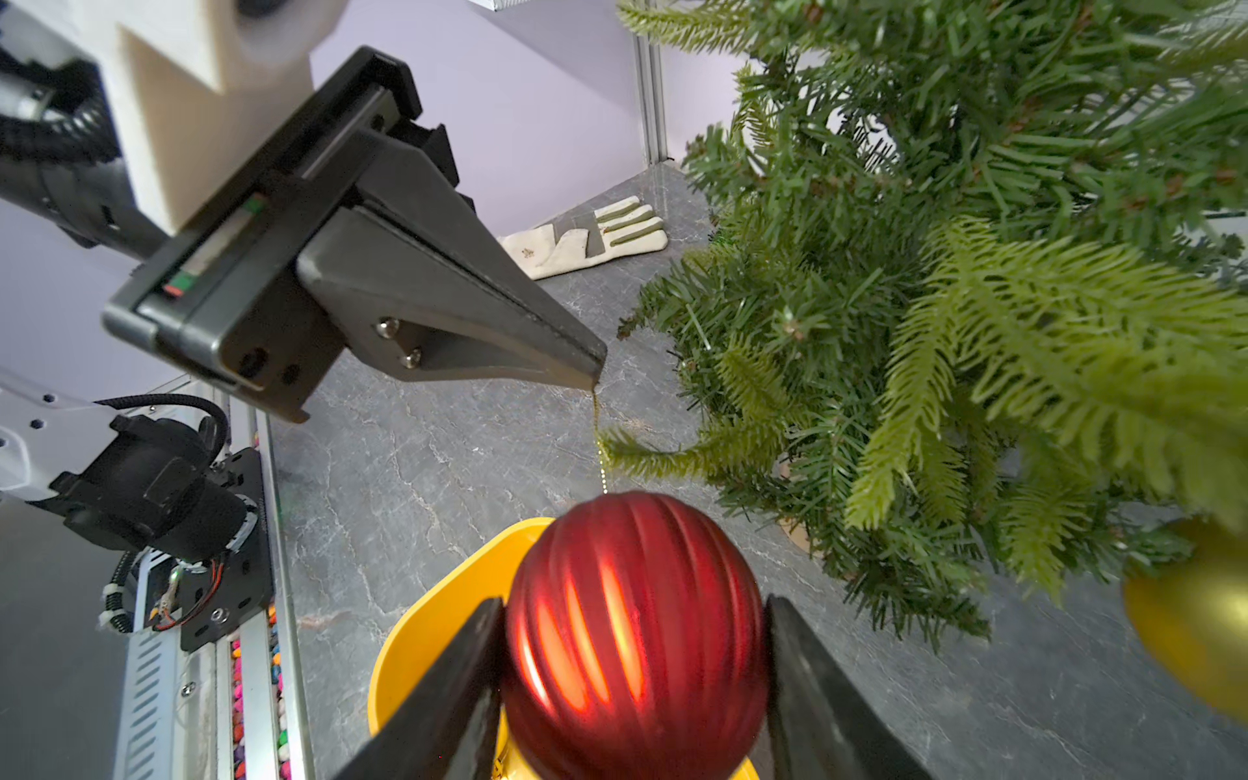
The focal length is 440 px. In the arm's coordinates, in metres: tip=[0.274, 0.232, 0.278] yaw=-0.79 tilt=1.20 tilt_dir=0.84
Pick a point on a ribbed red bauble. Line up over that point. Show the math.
Ribbed red bauble: pixel (634, 684)
Where the gripper would land: (630, 628)
Gap right in the image ≈ 0.004 m
Gap up in the image ≈ -0.014 m
Image right, in the arm's axes = (cos(yaw), sin(yaw)) = (cos(-0.79), sin(-0.79)) = (0.704, -0.710)
Image up, in the arm's axes = (-sin(yaw), cos(yaw)) = (0.710, 0.704)
Move = gap right × image right + gap up × image up = 0.004 × (0.704, -0.710) + (-0.014) × (0.710, 0.704) = (-0.007, -0.013) m
Goal = tip + move = (0.274, 0.232) + (-0.007, -0.013) = (0.267, 0.219) m
Distance to move = √((-0.007)² + (-0.013)²) = 0.015 m
Lined up to begin with (within 0.02 m)? 0.015 < 0.02, so yes
